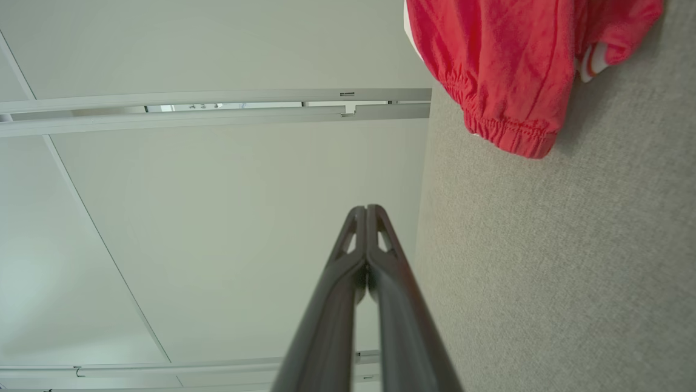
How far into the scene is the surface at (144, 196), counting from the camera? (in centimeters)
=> 83.5
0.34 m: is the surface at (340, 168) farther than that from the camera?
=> yes
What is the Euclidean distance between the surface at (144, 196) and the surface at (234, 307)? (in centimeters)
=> 48.7
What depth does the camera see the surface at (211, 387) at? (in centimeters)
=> 132.8
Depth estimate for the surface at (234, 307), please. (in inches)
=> 42.1
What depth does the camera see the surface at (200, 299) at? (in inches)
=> 41.1
